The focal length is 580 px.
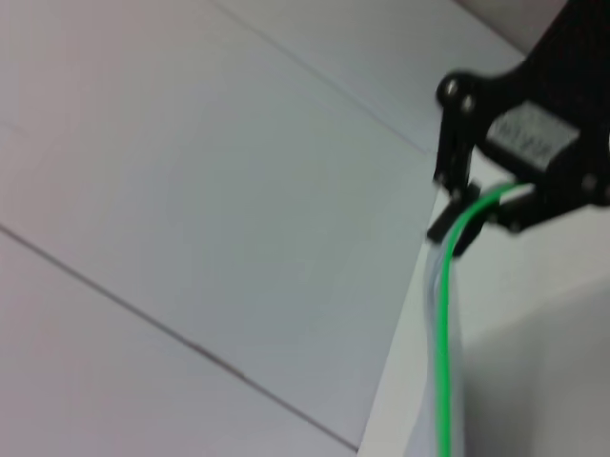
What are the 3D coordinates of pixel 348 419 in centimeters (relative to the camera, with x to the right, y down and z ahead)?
(4.1, 15.5, 47.7)

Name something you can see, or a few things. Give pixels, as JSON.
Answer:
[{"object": "zipper", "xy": [443, 325]}]

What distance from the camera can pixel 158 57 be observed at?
0.576 m

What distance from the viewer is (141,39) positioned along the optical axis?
578 millimetres

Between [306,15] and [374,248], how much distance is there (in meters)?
0.322

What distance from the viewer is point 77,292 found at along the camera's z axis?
422 millimetres

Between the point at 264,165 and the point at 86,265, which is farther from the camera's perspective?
the point at 264,165

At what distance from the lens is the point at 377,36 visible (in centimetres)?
76.7

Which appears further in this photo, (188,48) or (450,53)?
(450,53)

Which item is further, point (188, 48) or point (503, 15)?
point (503, 15)

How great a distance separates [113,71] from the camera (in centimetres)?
54.1

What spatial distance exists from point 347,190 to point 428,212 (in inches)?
4.17

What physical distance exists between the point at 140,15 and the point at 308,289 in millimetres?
327

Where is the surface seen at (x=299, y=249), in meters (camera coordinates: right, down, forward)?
(0.001, 0.018, 0.543)

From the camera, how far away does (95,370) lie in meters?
0.400

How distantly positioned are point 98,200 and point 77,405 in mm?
164

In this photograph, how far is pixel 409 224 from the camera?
0.633 m

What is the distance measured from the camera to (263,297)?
49.9 cm
